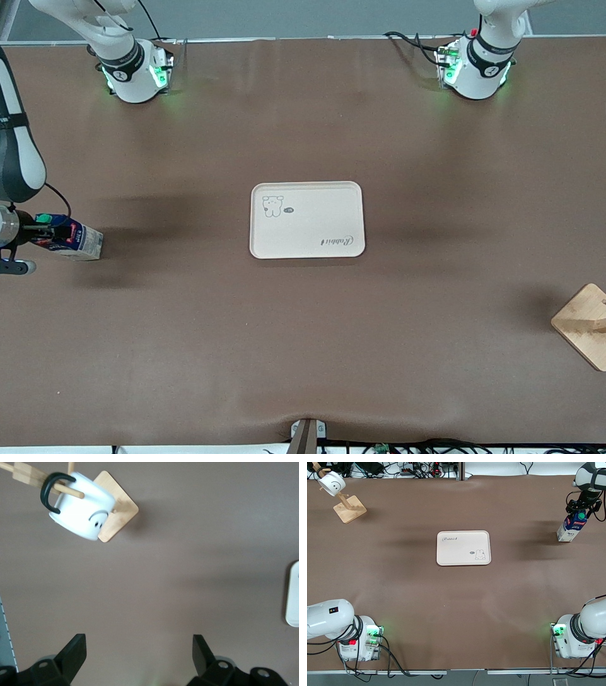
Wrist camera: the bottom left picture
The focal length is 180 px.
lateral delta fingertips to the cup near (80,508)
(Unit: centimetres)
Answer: That's 10.6cm left.
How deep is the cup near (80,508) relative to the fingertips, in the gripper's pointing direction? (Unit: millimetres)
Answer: Looks like 150mm.
